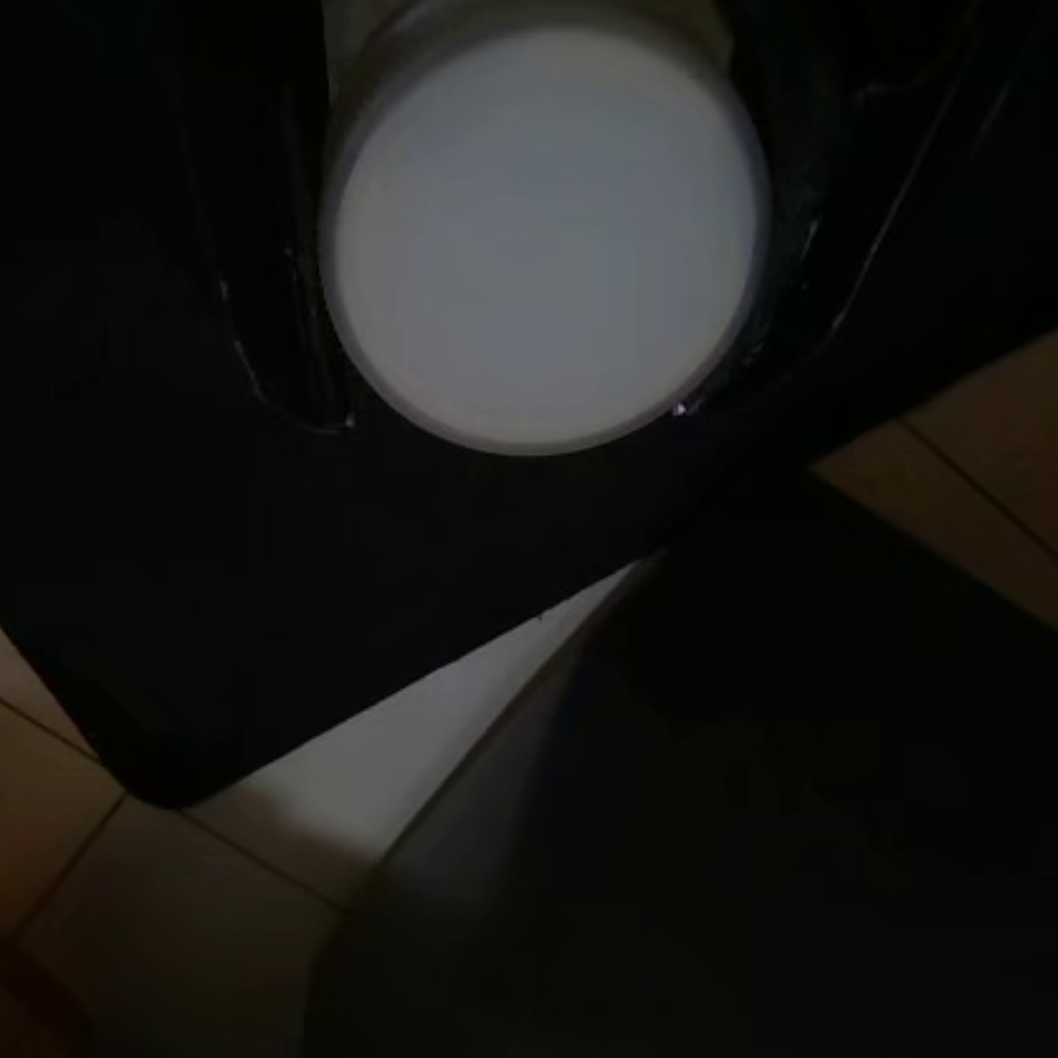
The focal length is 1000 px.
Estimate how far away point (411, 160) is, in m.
0.077
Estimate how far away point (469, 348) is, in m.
0.084
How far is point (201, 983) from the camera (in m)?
0.864
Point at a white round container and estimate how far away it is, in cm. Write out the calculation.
Location: (545, 231)
Endpoints: (322, 186), (768, 186)
Apparent size = 768 − 322 = 446 px
Real size ≈ 3.6 cm
Depth = focal length × real size ÷ apparent size = 1000 × 3.6 ÷ 446 = 8.1 cm
